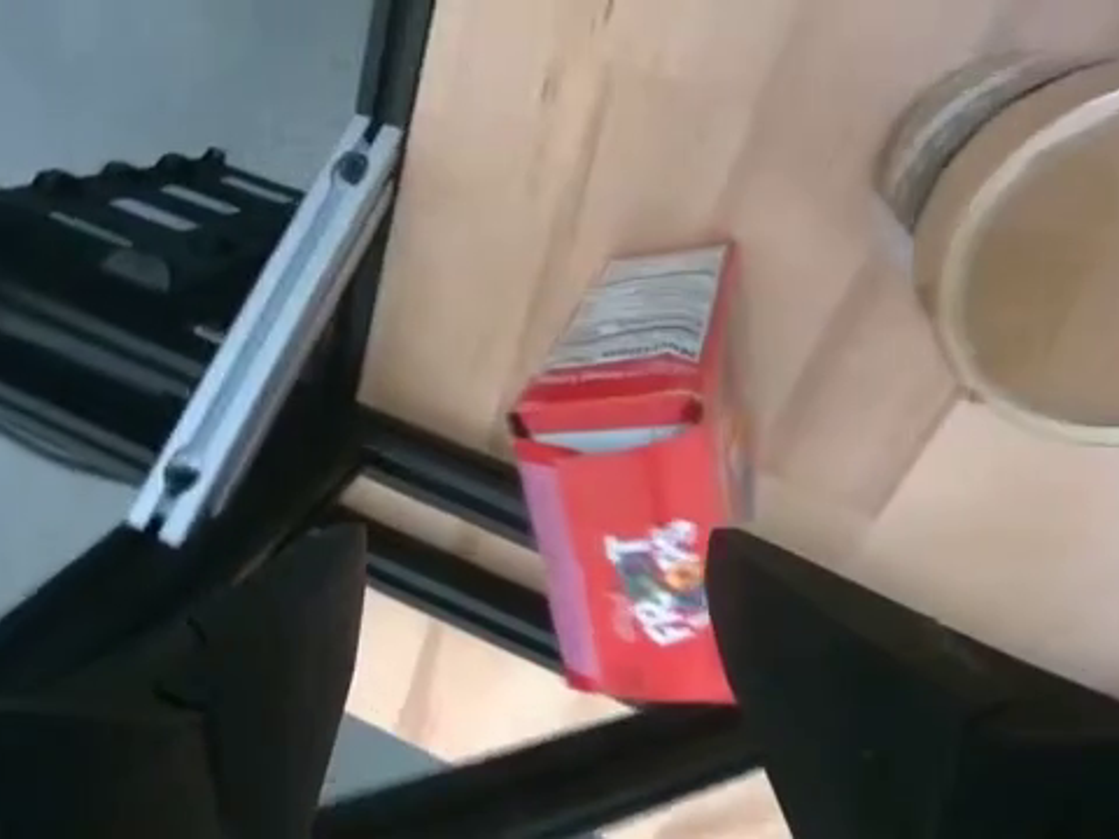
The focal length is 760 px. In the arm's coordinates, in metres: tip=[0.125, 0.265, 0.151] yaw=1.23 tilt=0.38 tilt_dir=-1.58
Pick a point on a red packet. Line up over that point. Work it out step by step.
Red packet: at (628, 429)
Going straight down, the gripper lands at: (601, 450)
Offset right in the picture ≈ 0.004 m
Offset up in the picture ≈ 0.004 m
Picture right, in the arm's axes = (cos(yaw), sin(yaw)) = (cos(1.23), sin(1.23)) = (0.334, 0.942)
Picture up, in the arm's axes = (-sin(yaw), cos(yaw)) = (-0.942, 0.334)
Move = offset right · picture right + offset up · picture up = 0.004 · (0.334, 0.942) + 0.004 · (-0.942, 0.334) = (-0.002, 0.005) m
Target = tip + move = (0.125, 0.265) + (-0.002, 0.005) = (0.123, 0.270) m
Distance to move = √((-0.002)² + 0.005²) = 0.005 m
Lined up to begin with (within 0.02 m)? 0.005 < 0.02, so yes
